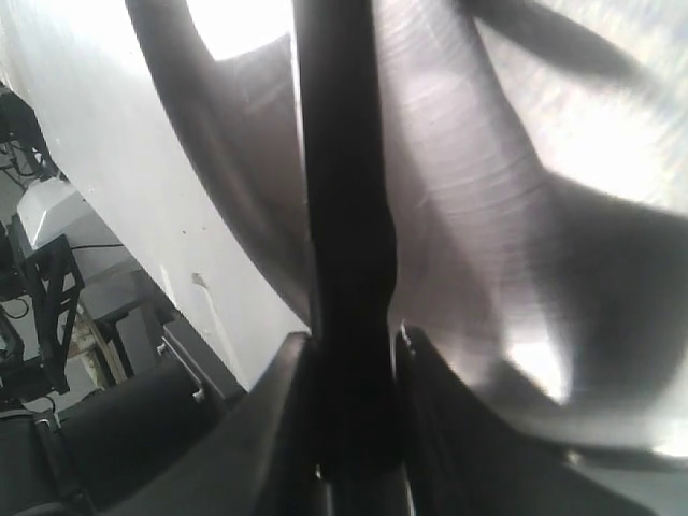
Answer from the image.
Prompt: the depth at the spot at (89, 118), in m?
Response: 0.434 metres.

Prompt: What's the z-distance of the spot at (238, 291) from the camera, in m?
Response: 0.273 metres.

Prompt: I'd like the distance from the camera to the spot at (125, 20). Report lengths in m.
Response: 0.259 metres.

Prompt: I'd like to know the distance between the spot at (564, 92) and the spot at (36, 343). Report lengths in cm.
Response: 160.2 centimetres.

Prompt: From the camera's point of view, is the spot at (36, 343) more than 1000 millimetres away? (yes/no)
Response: Yes.

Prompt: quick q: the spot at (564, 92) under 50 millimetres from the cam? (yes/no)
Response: No.

